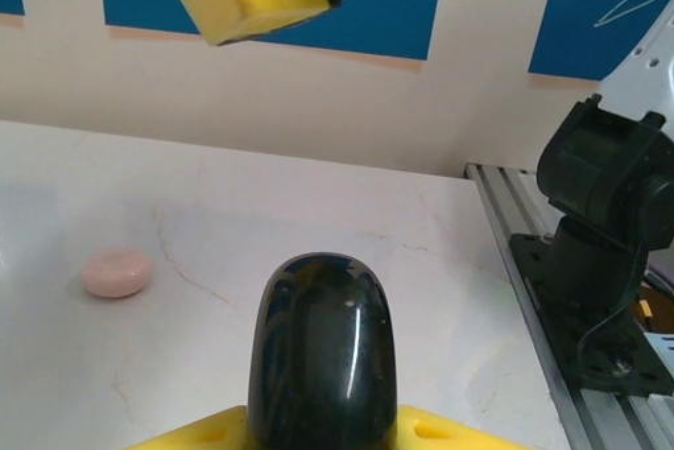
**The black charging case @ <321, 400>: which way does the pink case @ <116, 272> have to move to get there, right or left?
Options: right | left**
right

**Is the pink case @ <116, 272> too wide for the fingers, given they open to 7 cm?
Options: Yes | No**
No

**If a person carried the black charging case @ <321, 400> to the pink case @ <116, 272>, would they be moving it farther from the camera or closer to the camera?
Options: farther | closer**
farther

